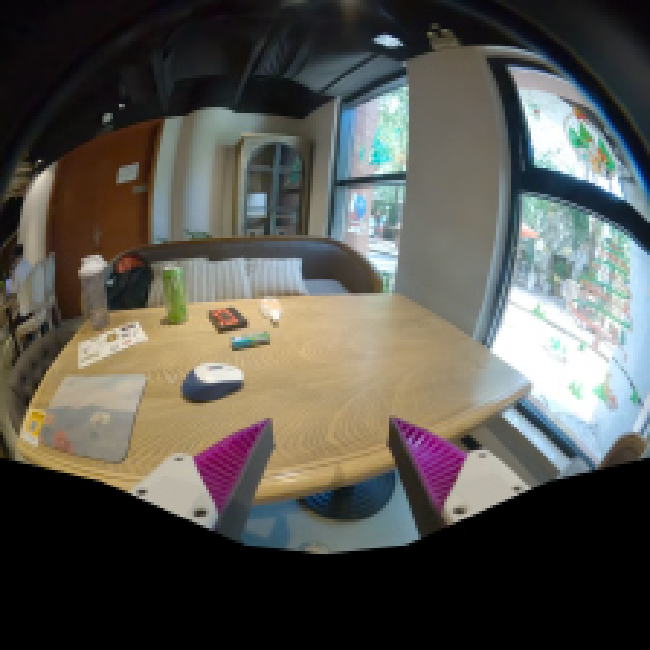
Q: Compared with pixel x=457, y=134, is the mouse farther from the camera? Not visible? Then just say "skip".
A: no
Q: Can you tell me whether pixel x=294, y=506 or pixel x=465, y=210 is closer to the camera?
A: pixel x=294, y=506
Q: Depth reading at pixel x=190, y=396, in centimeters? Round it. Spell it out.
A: thirty-six centimetres
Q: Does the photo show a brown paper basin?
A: no
